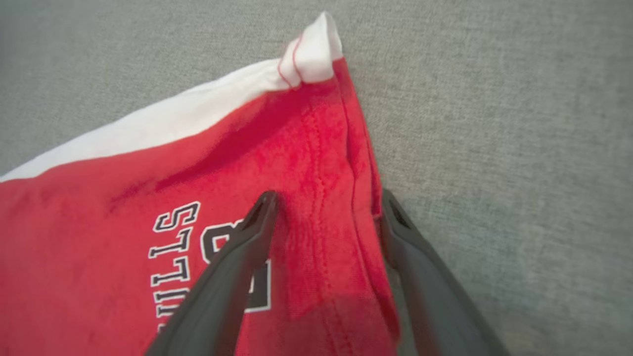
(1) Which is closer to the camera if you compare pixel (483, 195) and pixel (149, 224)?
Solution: Pixel (483, 195)
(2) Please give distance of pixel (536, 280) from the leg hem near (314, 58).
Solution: 115 millimeters
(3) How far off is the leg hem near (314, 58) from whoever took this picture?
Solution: 93 millimeters
